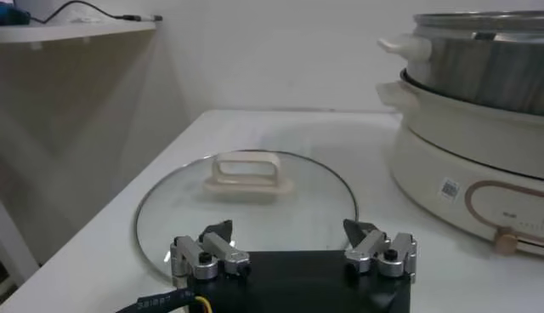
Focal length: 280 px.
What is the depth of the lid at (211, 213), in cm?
36.4
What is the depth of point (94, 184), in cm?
88.3
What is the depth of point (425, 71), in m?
0.309
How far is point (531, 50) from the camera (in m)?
0.217
